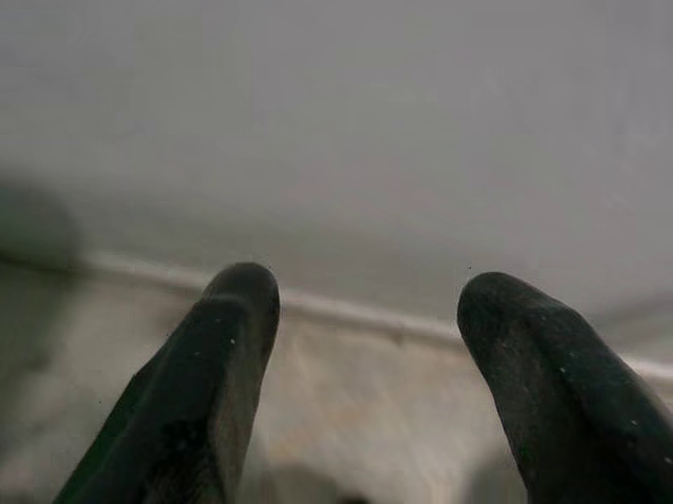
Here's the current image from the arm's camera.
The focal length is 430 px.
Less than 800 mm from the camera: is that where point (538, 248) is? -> yes
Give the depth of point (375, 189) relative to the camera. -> 366 mm
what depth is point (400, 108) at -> 275 mm
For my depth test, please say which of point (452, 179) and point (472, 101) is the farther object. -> point (452, 179)
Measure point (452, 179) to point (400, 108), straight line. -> 82 mm
